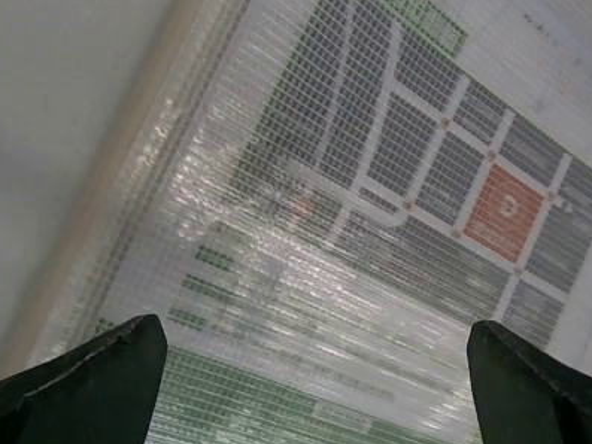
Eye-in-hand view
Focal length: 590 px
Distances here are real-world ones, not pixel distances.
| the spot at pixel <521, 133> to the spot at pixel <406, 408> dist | 5.1 in |
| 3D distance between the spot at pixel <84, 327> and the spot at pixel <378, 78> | 5.4 in |
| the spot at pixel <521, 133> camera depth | 9.9 in |
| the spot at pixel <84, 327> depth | 7.5 in |
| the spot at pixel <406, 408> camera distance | 9.5 in |
